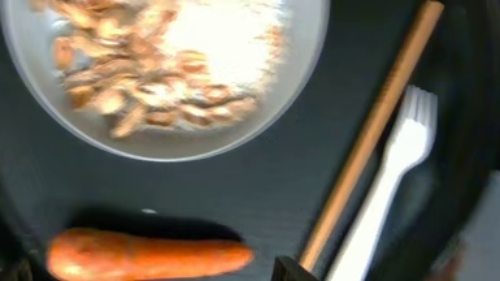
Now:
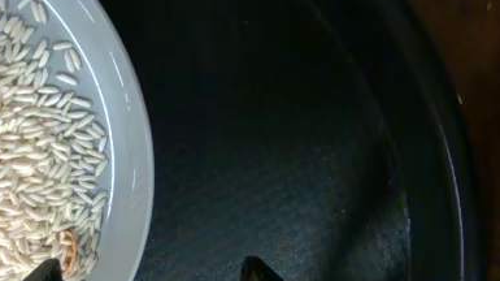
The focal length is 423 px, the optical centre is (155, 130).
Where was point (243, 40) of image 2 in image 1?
out of view
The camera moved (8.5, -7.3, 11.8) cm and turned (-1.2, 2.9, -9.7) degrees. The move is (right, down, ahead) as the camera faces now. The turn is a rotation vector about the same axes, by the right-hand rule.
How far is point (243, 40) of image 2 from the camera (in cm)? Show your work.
In image 1: out of view, so can't triangulate
Depth by eye: about 15.2 cm
